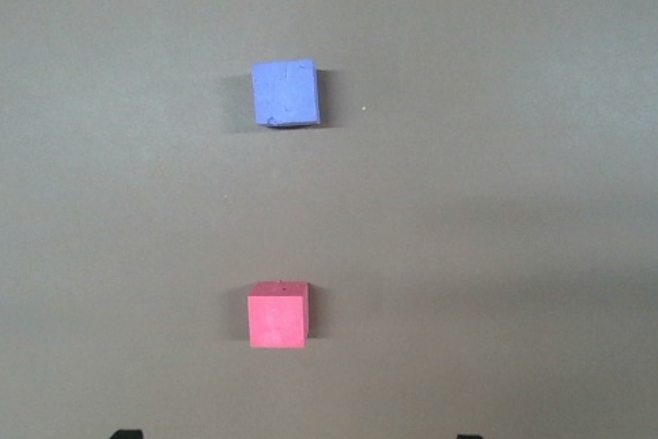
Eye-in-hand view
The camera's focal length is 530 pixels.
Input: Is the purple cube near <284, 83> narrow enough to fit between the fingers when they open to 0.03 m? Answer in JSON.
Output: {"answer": false}
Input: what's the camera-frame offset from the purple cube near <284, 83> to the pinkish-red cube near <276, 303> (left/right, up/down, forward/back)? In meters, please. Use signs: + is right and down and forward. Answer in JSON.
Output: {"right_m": -0.013, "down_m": 0.218, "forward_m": 0.049}
